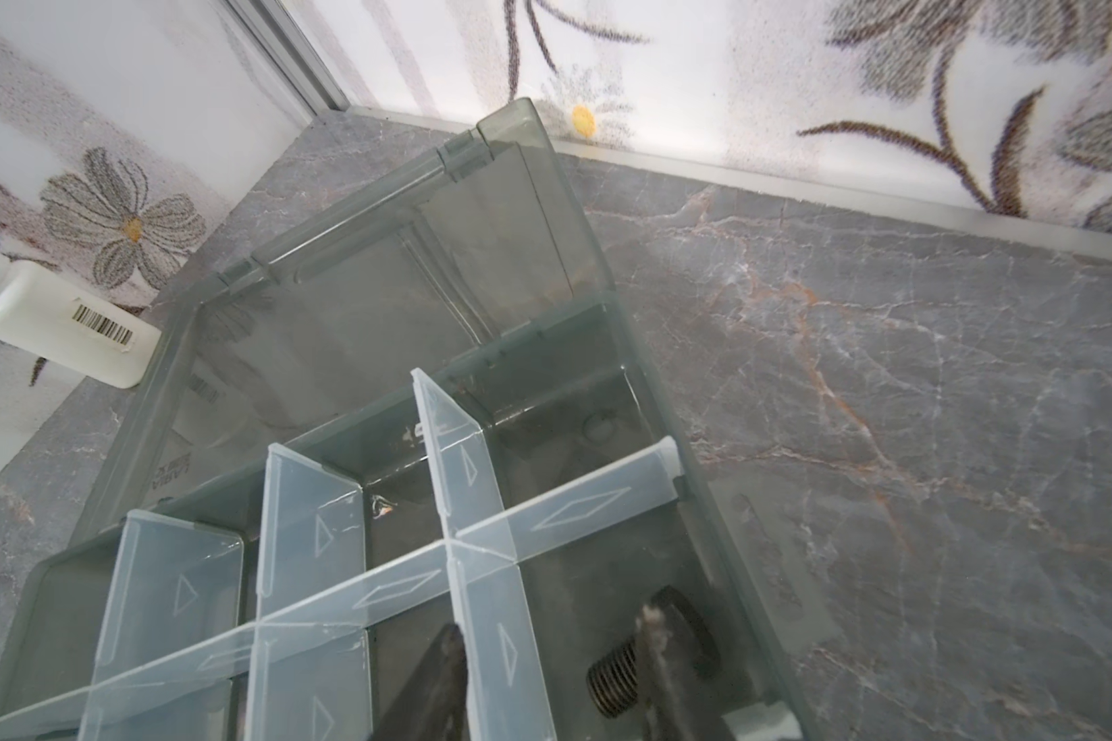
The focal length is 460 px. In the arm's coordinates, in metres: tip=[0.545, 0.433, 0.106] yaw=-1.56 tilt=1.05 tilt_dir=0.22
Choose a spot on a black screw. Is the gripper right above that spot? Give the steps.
Black screw: pixel (610, 679)
Going straight down, the gripper lands at: (612, 662)
Offset right in the picture ≈ -0.001 m
Offset up in the picture ≈ -0.004 m
Picture right, in the arm's axes = (cos(yaw), sin(yaw)) = (cos(-1.56), sin(-1.56)) = (0.011, -1.000)
Picture up, in the arm's axes = (-sin(yaw), cos(yaw)) = (1.000, 0.011)
Move = offset right × picture right + offset up × picture up = -0.001 × (0.011, -1.000) + (-0.004) × (1.000, 0.011) = (-0.004, 0.001) m
Goal = tip + move = (0.545, 0.433) + (-0.004, 0.001) = (0.541, 0.434) m
Distance to move = √((-0.004)² + 0.001²) = 0.004 m
Lined up (within 0.02 m)? 0.004 < 0.02, so yes
